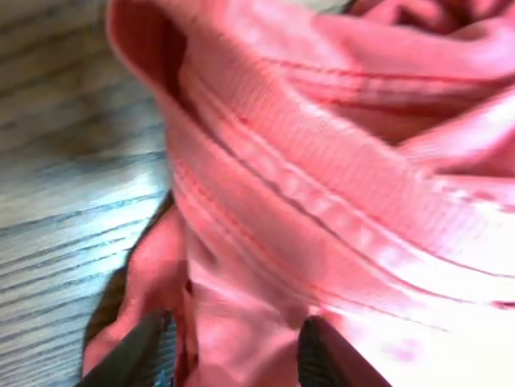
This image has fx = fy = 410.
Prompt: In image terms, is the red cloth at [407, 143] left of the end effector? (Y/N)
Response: N

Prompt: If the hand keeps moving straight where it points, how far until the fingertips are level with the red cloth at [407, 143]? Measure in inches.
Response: About 1.2 in

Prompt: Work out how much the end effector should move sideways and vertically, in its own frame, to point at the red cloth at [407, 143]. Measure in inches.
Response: Right by 1.8 in; up by 1.4 in

